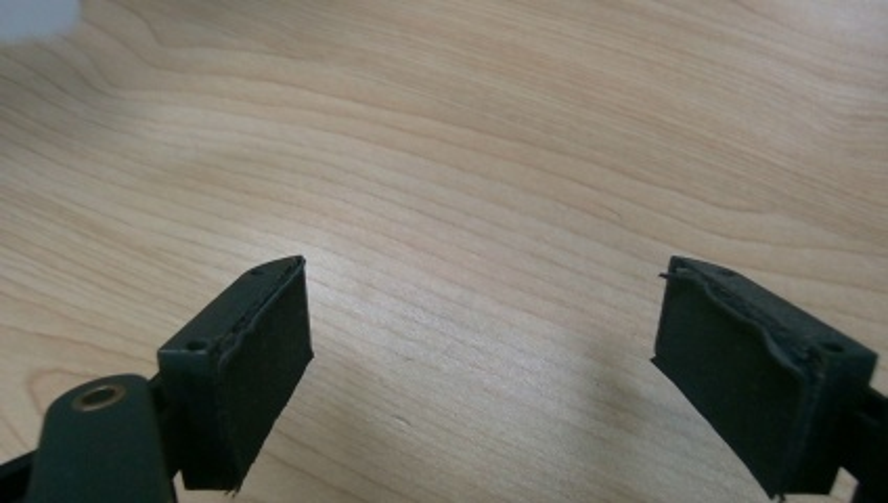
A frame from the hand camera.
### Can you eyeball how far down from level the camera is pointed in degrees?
65

